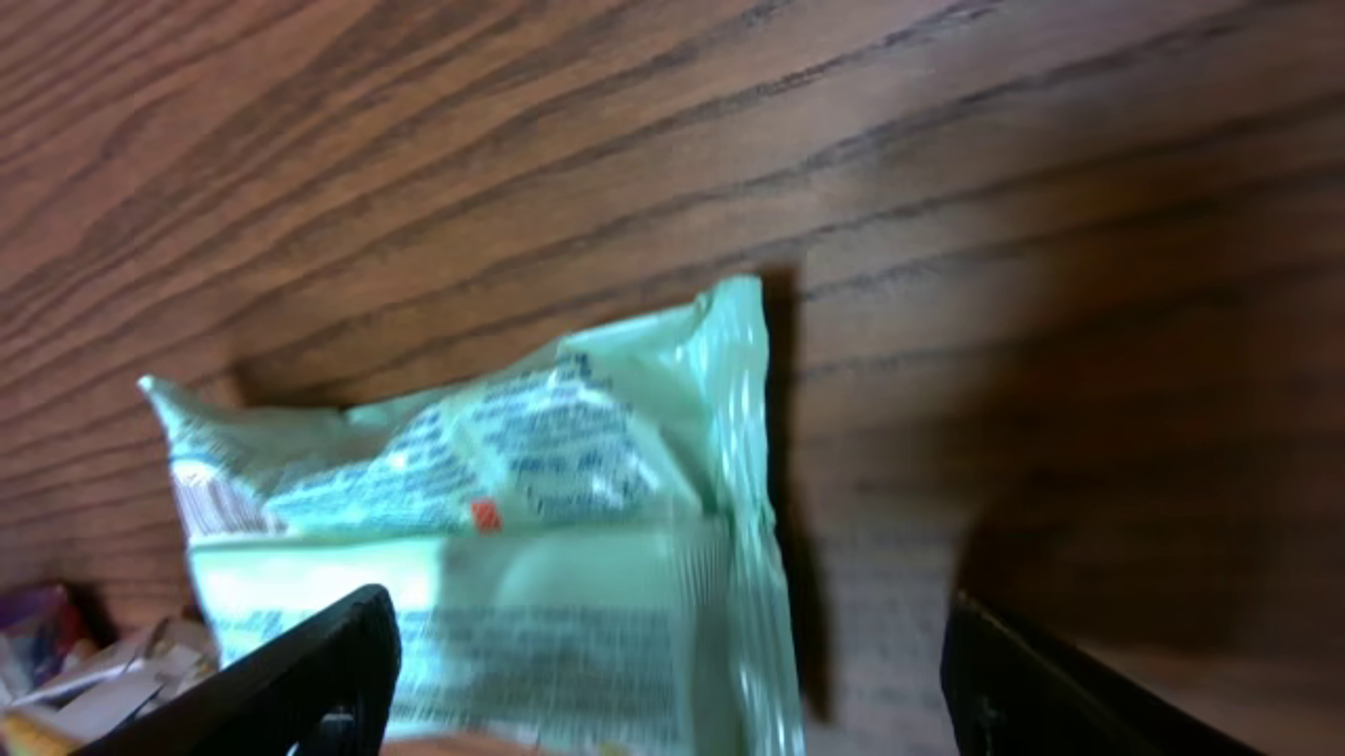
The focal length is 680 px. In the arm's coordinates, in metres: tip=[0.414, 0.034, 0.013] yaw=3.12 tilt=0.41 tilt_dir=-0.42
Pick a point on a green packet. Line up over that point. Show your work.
Green packet: at (539, 492)
Where the gripper would land: (664, 624)
Error right in the image ~ -0.019 m
Error up in the image ~ 0.016 m
Image right, in the arm's axes = (cos(yaw), sin(yaw)) = (cos(3.12), sin(3.12)) = (-1.000, 0.022)
Image up, in the arm's axes = (-sin(yaw), cos(yaw)) = (-0.022, -1.000)
Move = error right * image right + error up * image up = -0.019 * (-1.000, 0.022) + 0.016 * (-0.022, -1.000) = (0.019, -0.016) m
Target = tip + move = (0.414, 0.034) + (0.019, -0.016) = (0.433, 0.018) m
Distance to move = sqrt(0.019**2 + (-0.016)**2) = 0.025 m
Lined up to begin with (within 0.02 m)? 0.025 >= 0.02, so no
